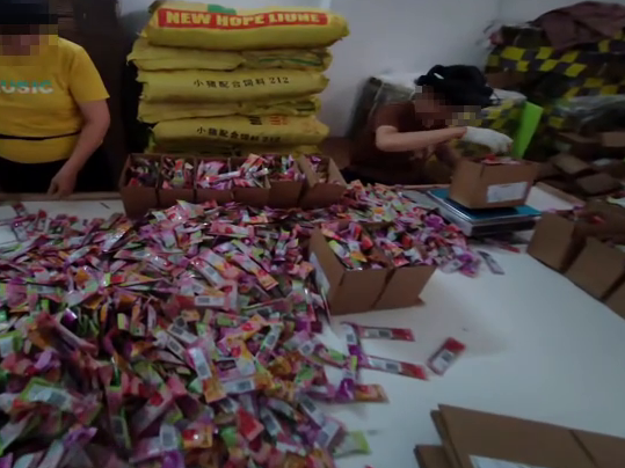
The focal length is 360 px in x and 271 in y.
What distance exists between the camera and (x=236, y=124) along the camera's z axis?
5.334ft

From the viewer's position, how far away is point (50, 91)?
78.1cm

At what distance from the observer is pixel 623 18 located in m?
2.52

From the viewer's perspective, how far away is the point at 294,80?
1.56 m

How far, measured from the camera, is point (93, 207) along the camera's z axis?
1.10m

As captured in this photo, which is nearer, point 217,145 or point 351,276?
point 351,276

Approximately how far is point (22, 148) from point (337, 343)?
1084 mm

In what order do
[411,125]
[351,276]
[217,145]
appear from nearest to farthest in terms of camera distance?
[351,276]
[411,125]
[217,145]

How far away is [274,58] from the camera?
59.54 inches

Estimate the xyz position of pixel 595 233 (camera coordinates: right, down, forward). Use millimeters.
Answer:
(748, -29, 1217)

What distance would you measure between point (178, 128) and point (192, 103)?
0.18 metres

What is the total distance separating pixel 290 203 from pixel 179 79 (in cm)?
94.2

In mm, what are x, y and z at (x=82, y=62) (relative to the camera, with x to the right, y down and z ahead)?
(-627, -614, 789)

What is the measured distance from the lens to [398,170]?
1.64m

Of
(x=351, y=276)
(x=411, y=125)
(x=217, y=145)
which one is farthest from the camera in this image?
(x=217, y=145)

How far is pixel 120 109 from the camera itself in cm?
170.6

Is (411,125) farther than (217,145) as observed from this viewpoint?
No

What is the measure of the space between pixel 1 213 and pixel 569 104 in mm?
3888

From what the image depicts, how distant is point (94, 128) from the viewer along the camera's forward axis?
92.8cm

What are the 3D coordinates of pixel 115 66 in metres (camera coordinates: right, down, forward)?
(-0.948, -1.070, 1.445)

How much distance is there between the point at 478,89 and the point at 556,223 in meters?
0.60

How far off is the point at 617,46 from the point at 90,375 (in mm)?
3939
